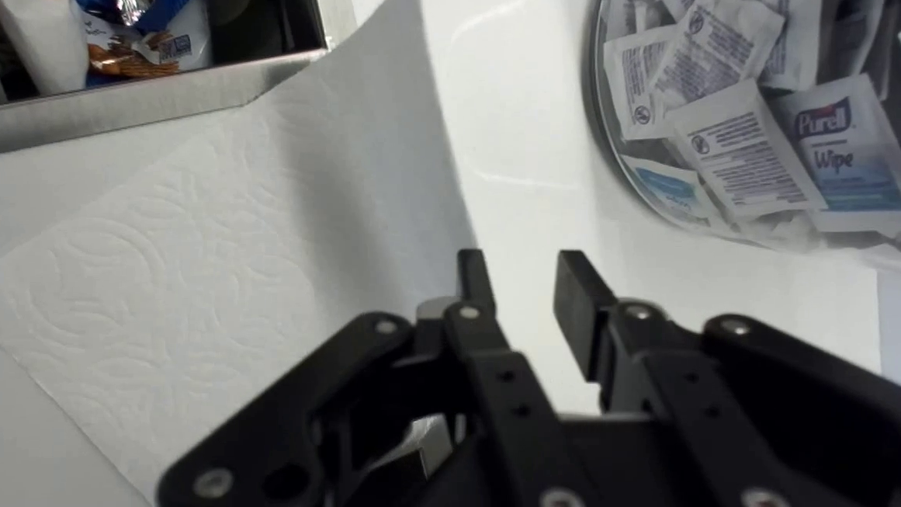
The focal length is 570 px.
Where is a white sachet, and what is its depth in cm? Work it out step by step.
Location: (732, 143)
Opposite edges: (706, 98), (773, 212)
Apparent span = √((773 − 706)² + (212 − 98)²) = 132 px
Physical span ≈ 5.9 cm
Distance = focal length × physical span / apparent span = 570 × 5.9 / 132 = 25.5 cm
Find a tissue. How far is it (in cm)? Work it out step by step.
Location: (291, 228)
Opposite edges: (51, 395), (443, 126)
Apparent span = √((443 − 51)² + (395 − 126)²) = 475 px
Physical span ≈ 22.1 cm
Distance = focal length × physical span / apparent span = 570 × 22.1 / 475 = 26.5 cm
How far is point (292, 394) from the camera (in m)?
0.10
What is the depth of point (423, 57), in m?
0.29
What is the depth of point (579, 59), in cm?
32.1
